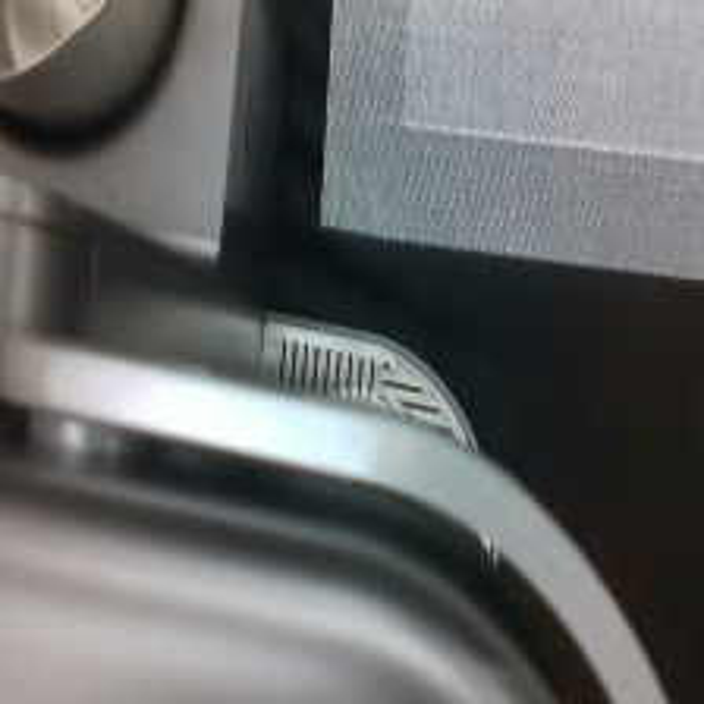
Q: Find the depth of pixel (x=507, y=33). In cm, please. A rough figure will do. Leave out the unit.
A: 41
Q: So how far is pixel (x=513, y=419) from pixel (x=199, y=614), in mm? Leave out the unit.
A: 323
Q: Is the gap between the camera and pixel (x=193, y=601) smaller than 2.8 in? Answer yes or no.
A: No.
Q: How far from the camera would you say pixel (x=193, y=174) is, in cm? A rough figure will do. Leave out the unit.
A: 28
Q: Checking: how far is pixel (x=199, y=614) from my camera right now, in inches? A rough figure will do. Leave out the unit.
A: 4
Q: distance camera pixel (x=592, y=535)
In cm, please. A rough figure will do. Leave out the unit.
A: 41
